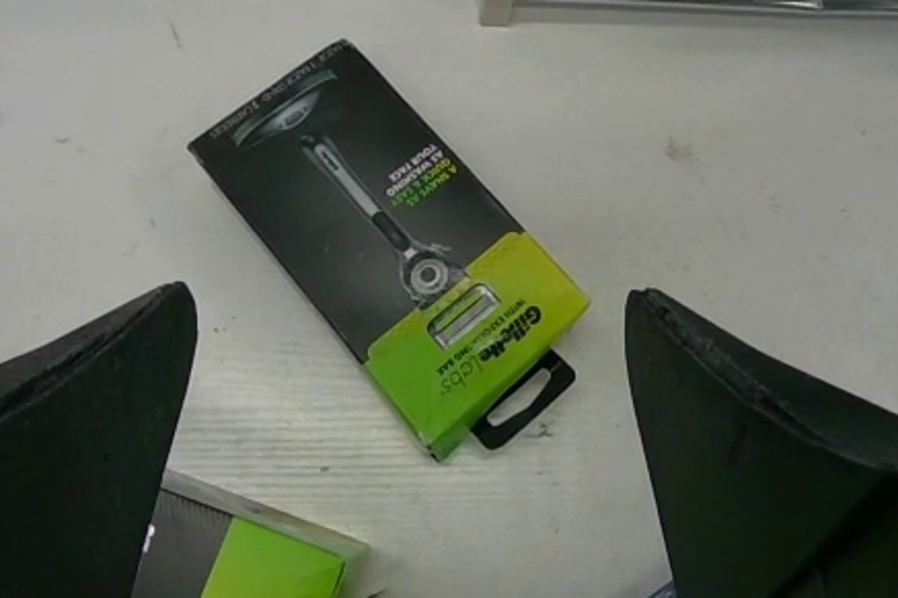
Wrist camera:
The side of the image the black-and-green razor box at (245, 584) must move toward to reach the black-and-lime pack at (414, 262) is the right.
For the black-and-lime pack versus the black-and-green razor box at (245, 584) in the camera frame, the vertical direction is up.
